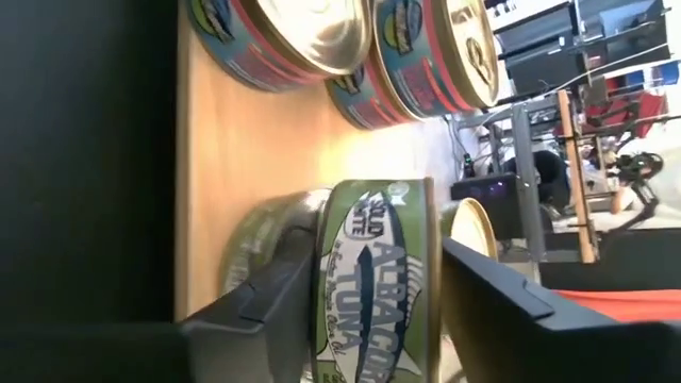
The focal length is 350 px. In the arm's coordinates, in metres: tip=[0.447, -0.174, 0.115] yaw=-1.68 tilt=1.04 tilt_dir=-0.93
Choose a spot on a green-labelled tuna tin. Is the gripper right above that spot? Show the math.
Green-labelled tuna tin: pixel (372, 277)
Where the gripper would land: (194, 264)
Gap right in the picture ≈ -0.018 m (measured parallel to the ground, though from here the point appears right of the landing spot)
Gap up in the picture ≈ -0.008 m
Picture right, in the arm's axes = (cos(yaw), sin(yaw)) = (cos(-1.68), sin(-1.68)) = (-0.109, -0.994)
Picture up, in the arm's axes = (-sin(yaw), cos(yaw)) = (0.994, -0.109)
Move = gap right · picture right + gap up · picture up = -0.018 · (-0.109, -0.994) + (-0.008) · (0.994, -0.109) = (-0.006, 0.019) m
Goal = tip + move = (0.447, -0.174) + (-0.006, 0.019) = (0.441, -0.155) m
Distance to move = √((-0.006)² + 0.019²) = 0.01992 m
Lined up (within 0.02 m)? 0.01992 < 0.02, so yes
